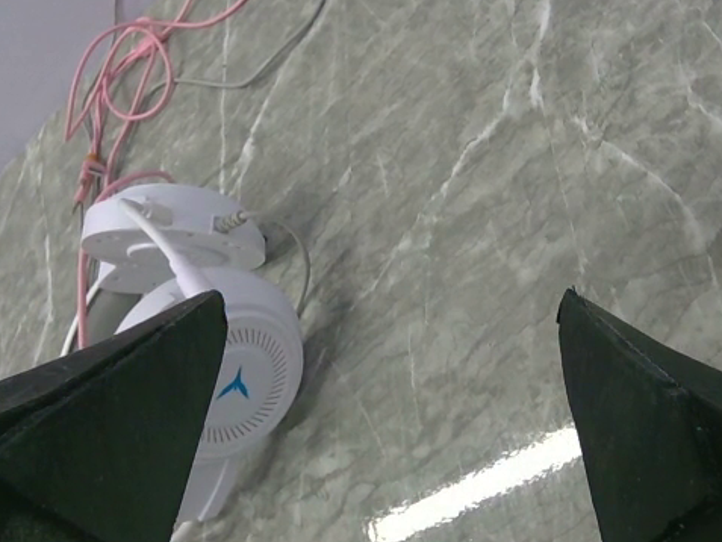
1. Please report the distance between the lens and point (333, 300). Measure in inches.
About 13.2 in
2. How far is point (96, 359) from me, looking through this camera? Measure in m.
About 0.104 m
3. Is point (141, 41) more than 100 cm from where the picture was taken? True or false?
False
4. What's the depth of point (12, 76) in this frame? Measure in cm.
About 64.1 cm
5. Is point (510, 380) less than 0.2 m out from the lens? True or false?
False
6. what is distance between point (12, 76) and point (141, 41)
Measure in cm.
About 17.6 cm
